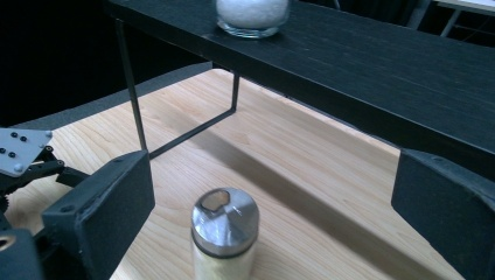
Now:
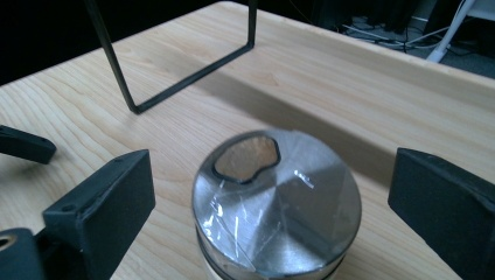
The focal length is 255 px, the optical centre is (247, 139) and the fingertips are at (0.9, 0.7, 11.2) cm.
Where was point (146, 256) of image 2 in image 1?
[154, 254]
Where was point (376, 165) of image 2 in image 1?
[305, 205]
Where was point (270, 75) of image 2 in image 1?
[244, 135]
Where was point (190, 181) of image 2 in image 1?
[184, 209]
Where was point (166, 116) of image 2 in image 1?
[169, 162]
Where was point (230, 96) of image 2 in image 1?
[215, 150]
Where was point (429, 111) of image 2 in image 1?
[348, 169]
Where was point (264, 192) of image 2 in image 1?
[221, 216]
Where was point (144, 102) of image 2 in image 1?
[153, 151]
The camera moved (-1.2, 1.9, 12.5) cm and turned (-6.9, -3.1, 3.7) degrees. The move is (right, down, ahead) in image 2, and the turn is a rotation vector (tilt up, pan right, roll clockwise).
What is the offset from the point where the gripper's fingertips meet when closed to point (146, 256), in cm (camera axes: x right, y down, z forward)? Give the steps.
Match in image 1: (154, 254)
Lens distortion: small
Corrected for the turn = (154, 254) rotated by (6.9, 3.1, -3.7) degrees = (179, 222)
Shift in y = 222 - 256 = -34 px
Pixels from centre = 222 - 139 = 83 px
Depth = (focal length × move down - pixels from centre × move ahead) / shift = (255 × 1.9 - 83 × 12.5) / (-34) = (484.5 - 1037.5) / (-34) = -553 / (-34) = 16.3 cm
Right of the camera = (x - centre x) × depth / focal length = (146 - 247) × 16.3 / 255 = -6.5 cm
Down from the camera = (y - centre y) × depth / focal length = (256 - 139) × 16.3 / 255 = 7.5 cm
From the fingertips = (right, down, depth) - fingertips = (-6.5, 7.5, 16.3) - (0.9, 0.7, 11.2) = (-7.4, 6.8, 5.1) cm
Between the fingers? no
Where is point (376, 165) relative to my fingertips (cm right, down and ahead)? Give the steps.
Match in image 1: (305, 205)
Lens distortion: small
Corrected for the turn = (305, 205) rotated by (6.9, 3.1, -3.7) degrees = (321, 170)
Shift in x = 321 - 376 = -55 px
Pixels from centre = 321 - 247 = 74 px
Depth = (focal length × move right - pixels from centre × move ahead) / shift = (255 × (-1.2) - 74 × 12.5) / (-55) = (-306 - 925) / (-55) = -1231 / (-55) = 22.4 cm
Right of the camera ≈ 11.5 cm
Down from the camera ≈ 2.2 cm
From the fingertips = (right, down, depth) - fingertips = (11.5, 2.2, 22.4) - (0.9, 0.7, 11.2) = (10.6, 1.5, 11.2) cm
Between the fingers? no
